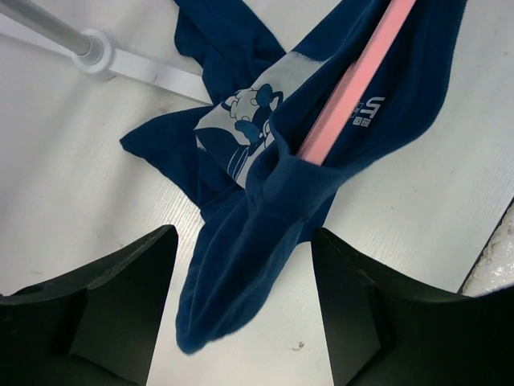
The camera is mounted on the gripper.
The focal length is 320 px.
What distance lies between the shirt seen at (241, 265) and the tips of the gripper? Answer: The distance from the fingertips to the shirt seen at (241, 265) is 1.6 centimetres.
